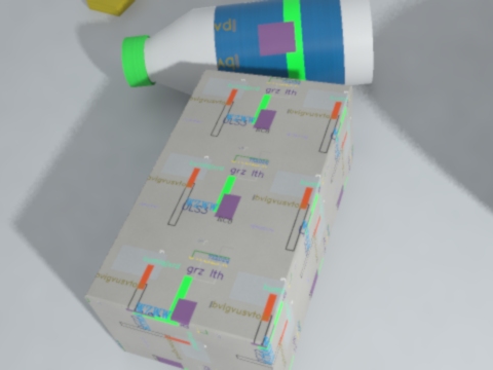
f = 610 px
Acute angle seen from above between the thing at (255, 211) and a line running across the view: 71 degrees
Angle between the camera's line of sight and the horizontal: 51 degrees
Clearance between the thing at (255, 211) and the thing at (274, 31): 2 centimeters
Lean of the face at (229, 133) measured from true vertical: 90 degrees
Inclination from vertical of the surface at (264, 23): 68 degrees
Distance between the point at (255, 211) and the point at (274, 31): 12 centimeters
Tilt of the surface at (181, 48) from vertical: 43 degrees
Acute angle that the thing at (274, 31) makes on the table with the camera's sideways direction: 1 degree
